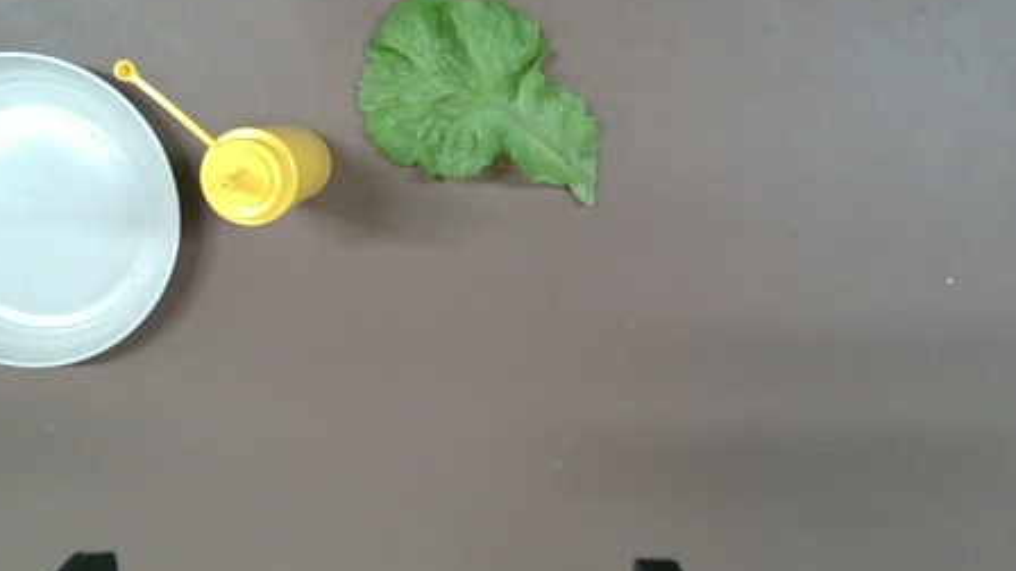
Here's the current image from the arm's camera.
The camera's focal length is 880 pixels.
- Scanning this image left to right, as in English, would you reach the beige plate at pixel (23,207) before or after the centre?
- Before.
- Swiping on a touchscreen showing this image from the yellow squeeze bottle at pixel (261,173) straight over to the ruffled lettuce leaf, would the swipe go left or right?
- Right.
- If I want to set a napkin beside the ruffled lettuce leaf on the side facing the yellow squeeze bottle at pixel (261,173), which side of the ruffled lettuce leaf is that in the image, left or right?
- Left.
